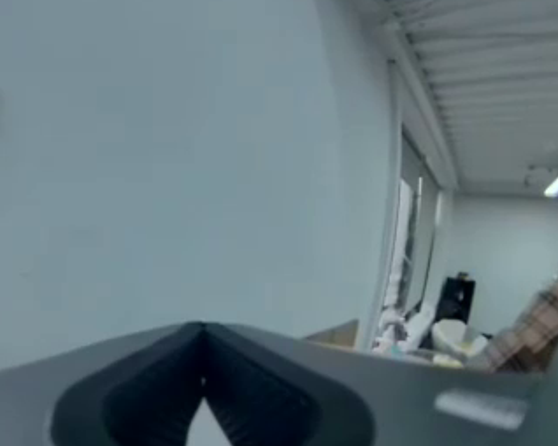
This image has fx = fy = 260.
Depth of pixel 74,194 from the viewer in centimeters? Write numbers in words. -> Thirty-nine centimetres.
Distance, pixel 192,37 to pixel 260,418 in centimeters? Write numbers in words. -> Seventy-five centimetres.
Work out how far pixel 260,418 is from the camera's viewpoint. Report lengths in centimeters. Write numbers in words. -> Eight centimetres.
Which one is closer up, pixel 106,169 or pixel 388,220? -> Pixel 106,169.
